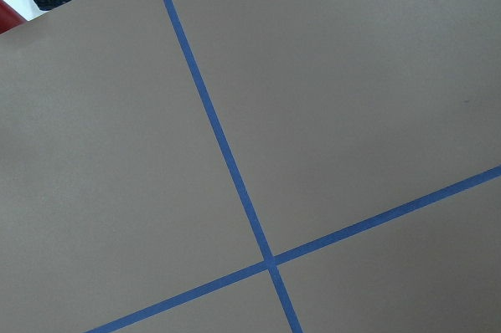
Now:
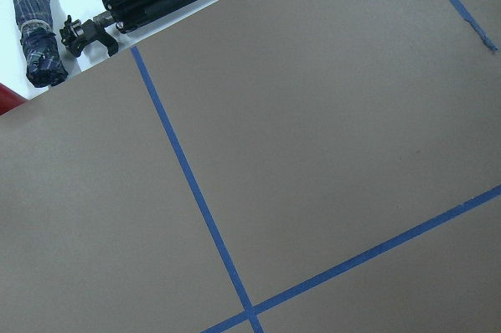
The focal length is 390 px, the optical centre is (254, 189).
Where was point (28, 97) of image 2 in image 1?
[30, 19]
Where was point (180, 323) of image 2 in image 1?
[193, 269]
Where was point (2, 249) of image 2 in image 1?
out of view
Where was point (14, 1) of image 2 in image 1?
out of view
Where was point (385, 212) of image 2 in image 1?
[426, 164]
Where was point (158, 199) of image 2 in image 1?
[175, 135]
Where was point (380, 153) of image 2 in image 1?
[426, 100]
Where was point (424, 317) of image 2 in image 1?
[460, 279]
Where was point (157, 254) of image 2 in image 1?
[171, 195]
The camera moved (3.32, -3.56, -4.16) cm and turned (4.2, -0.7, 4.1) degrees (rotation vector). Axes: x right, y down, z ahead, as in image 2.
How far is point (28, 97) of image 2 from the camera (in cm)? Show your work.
Match in image 1: (30, 19)
Lens distortion: small
Without the rotation = (30, 19) rotated by (-4.2, 0.7, -4.1) degrees = (32, 69)
Disparity in y = 69 - 97 = -28 px
Pixels from centre = 69 - 189 = -120 px
Depth = (focal length * move down - pixels from centre * move ahead) / disparity = (390 * (-3.56) - (-120) * (-4.16)) / (-28) = (-1388.4 - 499.2) / (-28) = -1887.6 / (-28) = 67.4 cm
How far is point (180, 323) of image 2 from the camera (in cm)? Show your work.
Match in image 1: (193, 269)
Lens distortion: small
Without the rotation = (193, 269) rotated by (-4.2, 0.7, -4.1) degrees = (204, 303)
Disparity in x = 204 - 180 = 24 px
Pixels from centre = 204 - 254 = -50 px
Depth = (focal length * move right - pixels from centre * move ahead) / disparity = (390 * 3.32 - (-50) * (-4.16)) / 24 = (1294.8 - 208) / 24 = 1086.8 / 24 = 45.3 cm
